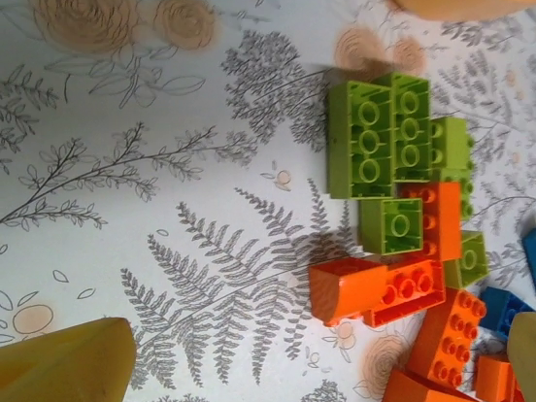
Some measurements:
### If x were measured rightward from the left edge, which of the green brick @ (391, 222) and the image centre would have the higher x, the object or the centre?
The object

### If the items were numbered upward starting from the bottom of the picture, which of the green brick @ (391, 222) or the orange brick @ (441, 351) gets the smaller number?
The orange brick

